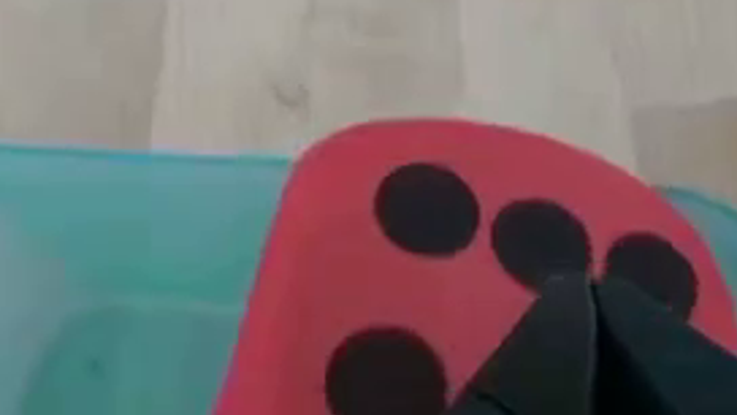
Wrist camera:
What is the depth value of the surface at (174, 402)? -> around 22.8 cm
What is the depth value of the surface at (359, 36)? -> around 26.7 cm
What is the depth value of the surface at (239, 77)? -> around 26.9 cm
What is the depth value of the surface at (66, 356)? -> around 23.9 cm
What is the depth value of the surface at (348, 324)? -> around 12.7 cm
